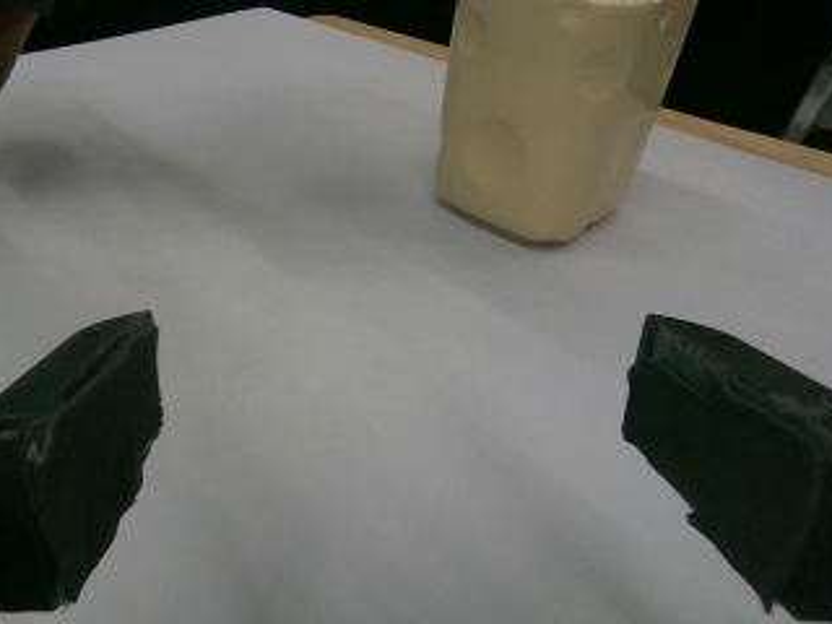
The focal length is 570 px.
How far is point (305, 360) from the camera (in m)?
0.216
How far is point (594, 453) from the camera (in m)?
0.183
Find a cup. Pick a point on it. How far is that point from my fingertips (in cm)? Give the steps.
Where the fingertips would meet: pixel (379, 344), depth ≈ 11.2 cm
Cup: pixel (552, 110), depth ≈ 22.9 cm
Ahead = object depth − fingertip depth = 22.9 − 11.2 = 11.7 cm
Right of the fingertips ≈ 8.0 cm
Down from the fingertips ≈ -8.8 cm
Straight-line distance = √(ahead² + right² + down²) = √(11.7² + 8.0² + (-8.8)²) = 16.7 cm
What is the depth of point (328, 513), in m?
0.167
